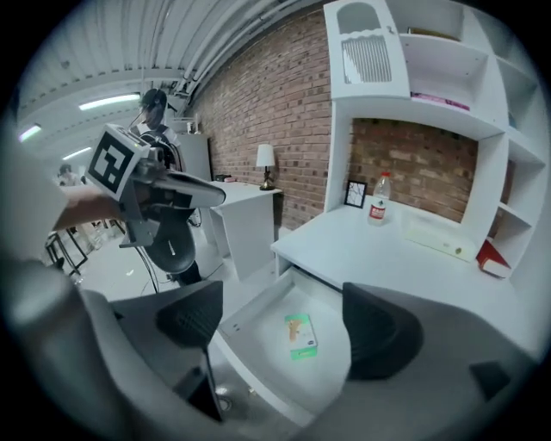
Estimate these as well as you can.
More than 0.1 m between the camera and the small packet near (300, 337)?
Yes.

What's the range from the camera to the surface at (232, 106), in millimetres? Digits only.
1239

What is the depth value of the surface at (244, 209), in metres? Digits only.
0.922

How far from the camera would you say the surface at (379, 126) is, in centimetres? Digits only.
51.9

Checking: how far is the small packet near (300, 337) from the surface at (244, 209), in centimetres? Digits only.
81.5

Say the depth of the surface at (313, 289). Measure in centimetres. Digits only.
40.4

